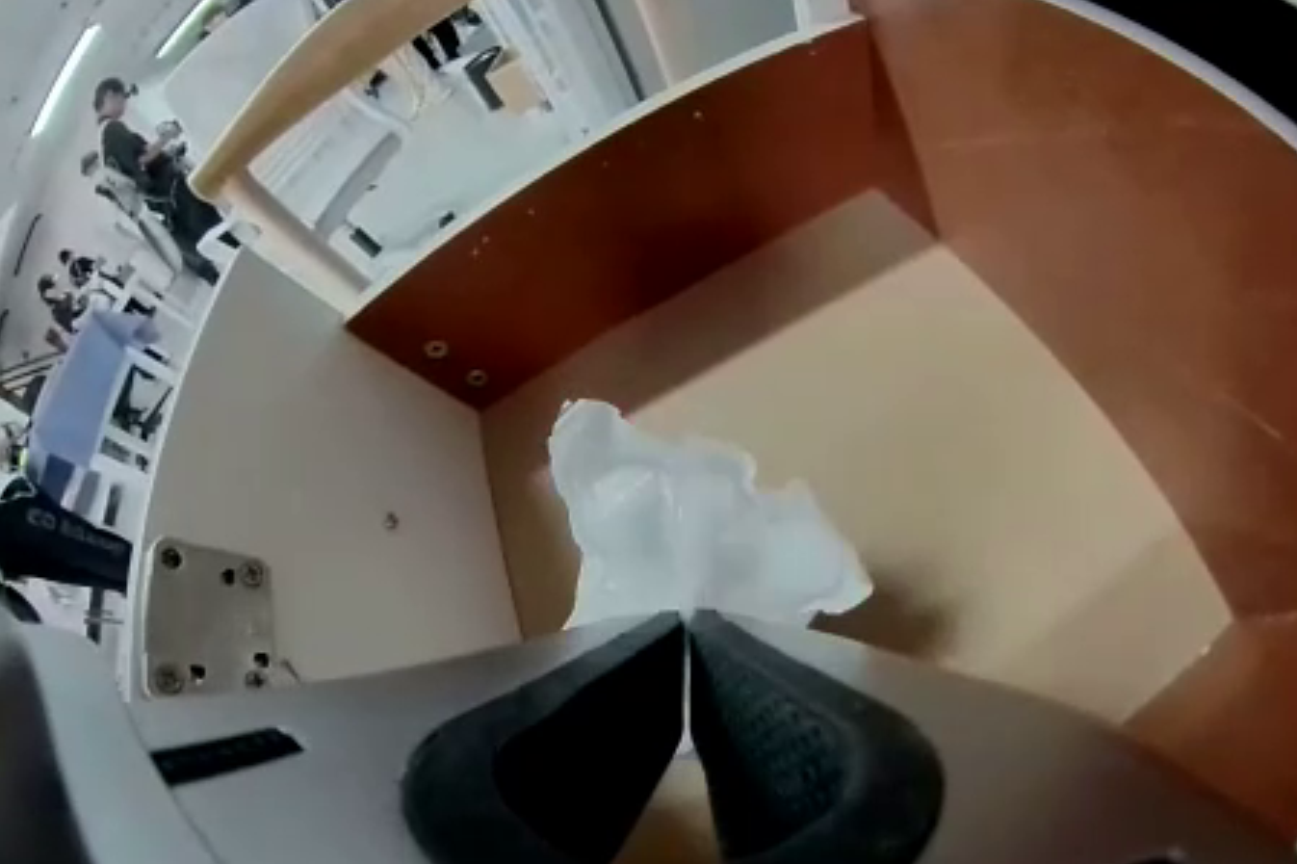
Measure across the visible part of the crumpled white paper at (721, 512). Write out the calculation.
True span ~ 7.5 cm
Edge pixels: (567, 512), (824, 512)
Span in the image = 824 - 567 = 257 px
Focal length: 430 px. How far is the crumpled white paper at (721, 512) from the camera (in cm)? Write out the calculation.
Distance = focal length * true span / span in the image = 430 * 7.5 / 257 = 12.5 cm
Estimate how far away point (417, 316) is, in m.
0.188
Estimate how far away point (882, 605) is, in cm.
14.7
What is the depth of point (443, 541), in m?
0.172
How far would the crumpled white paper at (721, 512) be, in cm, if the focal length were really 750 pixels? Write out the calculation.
Distance = focal length * true span / span in the image = 750 * 7.5 / 257 = 21.9 cm
